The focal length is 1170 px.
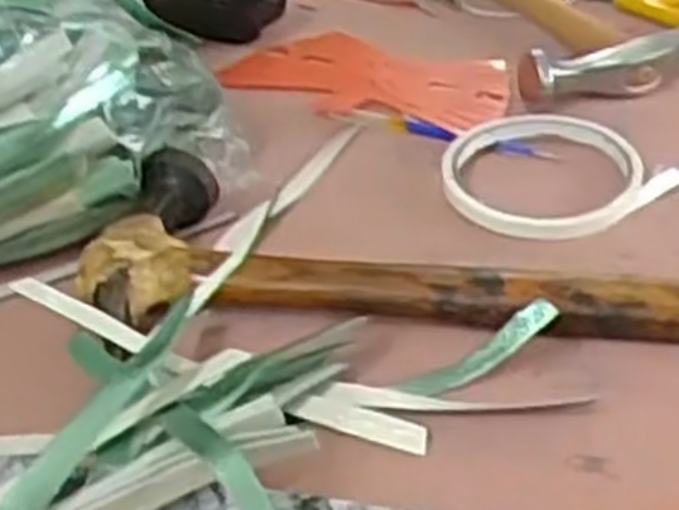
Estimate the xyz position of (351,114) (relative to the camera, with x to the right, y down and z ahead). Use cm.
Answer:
(0.6, -7.0, 57.9)

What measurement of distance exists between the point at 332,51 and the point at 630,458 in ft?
1.132

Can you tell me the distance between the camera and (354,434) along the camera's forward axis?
388mm

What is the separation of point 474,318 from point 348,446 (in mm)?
77

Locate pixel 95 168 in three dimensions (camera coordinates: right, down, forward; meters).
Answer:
(-0.098, -0.035, 0.472)

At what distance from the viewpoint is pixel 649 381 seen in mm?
410

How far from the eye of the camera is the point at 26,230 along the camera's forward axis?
46.5 centimetres

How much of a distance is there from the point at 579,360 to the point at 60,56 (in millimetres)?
231

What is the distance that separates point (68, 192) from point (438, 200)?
0.526ft

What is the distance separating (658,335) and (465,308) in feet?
0.233

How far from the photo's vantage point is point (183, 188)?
19.22 inches

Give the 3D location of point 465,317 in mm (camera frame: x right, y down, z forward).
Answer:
(47, 23, 432)

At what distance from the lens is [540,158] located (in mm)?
546

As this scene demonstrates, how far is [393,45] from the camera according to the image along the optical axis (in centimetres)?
66.1

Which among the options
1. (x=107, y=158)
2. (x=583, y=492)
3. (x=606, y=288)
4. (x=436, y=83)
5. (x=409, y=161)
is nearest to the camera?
(x=583, y=492)

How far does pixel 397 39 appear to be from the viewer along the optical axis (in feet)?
2.183

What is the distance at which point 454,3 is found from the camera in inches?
27.87

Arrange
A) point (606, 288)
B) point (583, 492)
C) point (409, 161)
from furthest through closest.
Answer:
1. point (409, 161)
2. point (606, 288)
3. point (583, 492)

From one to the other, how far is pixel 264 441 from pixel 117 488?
4.5 centimetres

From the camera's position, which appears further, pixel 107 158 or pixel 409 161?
pixel 409 161

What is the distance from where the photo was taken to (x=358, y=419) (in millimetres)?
391

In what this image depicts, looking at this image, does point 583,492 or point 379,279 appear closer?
point 583,492
